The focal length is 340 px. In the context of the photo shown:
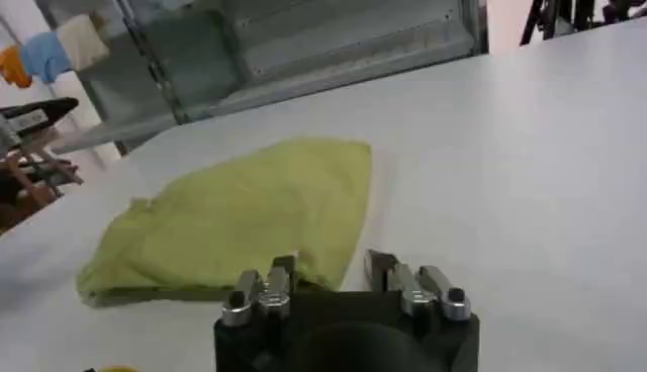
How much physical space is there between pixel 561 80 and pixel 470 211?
256mm

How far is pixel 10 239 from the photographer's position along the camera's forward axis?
1.666ft

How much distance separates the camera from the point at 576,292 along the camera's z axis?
0.541 ft

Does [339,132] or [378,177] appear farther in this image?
[339,132]

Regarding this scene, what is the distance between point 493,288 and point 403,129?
0.819 ft

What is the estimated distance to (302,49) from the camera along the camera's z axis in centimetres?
137.9

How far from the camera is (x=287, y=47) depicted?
1.390 metres

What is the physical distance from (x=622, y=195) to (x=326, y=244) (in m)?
0.195

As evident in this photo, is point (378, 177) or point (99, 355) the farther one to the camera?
point (378, 177)

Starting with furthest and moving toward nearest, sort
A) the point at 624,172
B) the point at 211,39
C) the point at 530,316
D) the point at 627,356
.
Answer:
the point at 211,39, the point at 624,172, the point at 530,316, the point at 627,356

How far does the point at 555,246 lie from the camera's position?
0.193 meters

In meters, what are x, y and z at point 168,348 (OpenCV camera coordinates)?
(-0.106, 0.104, 0.221)

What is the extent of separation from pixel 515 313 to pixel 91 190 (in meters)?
0.671

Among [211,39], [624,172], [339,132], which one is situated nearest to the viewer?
[624,172]

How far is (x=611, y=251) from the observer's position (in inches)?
7.01

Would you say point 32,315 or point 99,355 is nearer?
point 99,355

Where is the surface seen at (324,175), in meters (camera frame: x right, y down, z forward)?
(-0.003, -0.016, 0.315)

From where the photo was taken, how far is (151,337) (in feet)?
0.773

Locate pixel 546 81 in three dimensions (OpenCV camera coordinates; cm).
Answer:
(25.6, -13.0, 38.8)

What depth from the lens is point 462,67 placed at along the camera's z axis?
1.719ft

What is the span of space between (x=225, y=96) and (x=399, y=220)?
1264 millimetres

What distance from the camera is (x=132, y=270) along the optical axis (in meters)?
0.285

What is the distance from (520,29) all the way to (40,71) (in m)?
1.835
